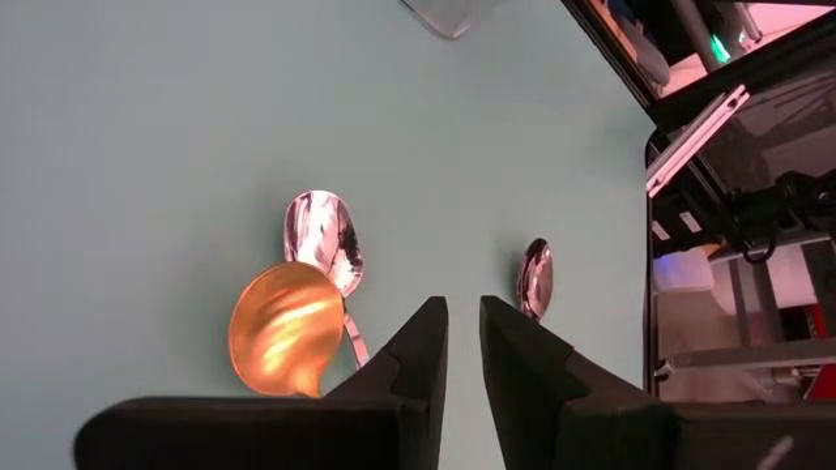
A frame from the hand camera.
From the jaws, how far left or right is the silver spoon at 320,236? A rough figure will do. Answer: The left-right offset of the silver spoon at 320,236 with respect to the end effector is 5 centimetres left.
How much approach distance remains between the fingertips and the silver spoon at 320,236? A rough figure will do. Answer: Ignoring sideways offset, the silver spoon at 320,236 is ahead of the fingertips along the approach axis by 7 centimetres.
